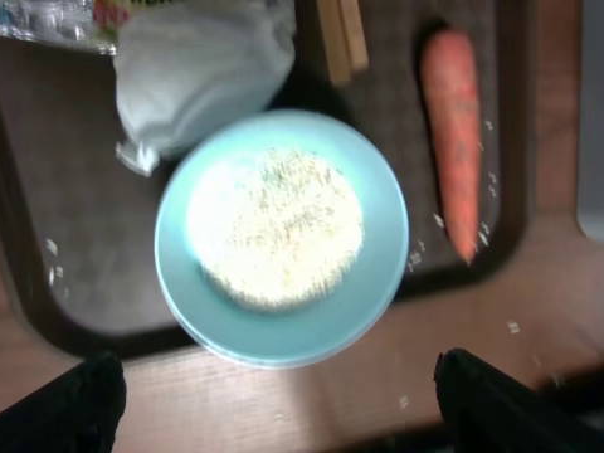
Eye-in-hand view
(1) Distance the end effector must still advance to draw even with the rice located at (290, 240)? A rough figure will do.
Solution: 12 centimetres
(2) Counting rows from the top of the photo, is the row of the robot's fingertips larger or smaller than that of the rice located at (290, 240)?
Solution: Larger
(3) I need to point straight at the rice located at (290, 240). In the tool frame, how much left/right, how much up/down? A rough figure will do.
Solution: Right: 1 centimetre / down: 3 centimetres
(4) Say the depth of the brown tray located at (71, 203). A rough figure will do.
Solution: 21 centimetres
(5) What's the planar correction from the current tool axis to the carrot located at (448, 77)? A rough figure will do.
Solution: Right: 9 centimetres / up: 5 centimetres
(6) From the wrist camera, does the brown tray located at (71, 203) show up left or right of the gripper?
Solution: Left
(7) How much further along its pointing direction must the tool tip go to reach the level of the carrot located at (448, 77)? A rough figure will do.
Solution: 15 centimetres
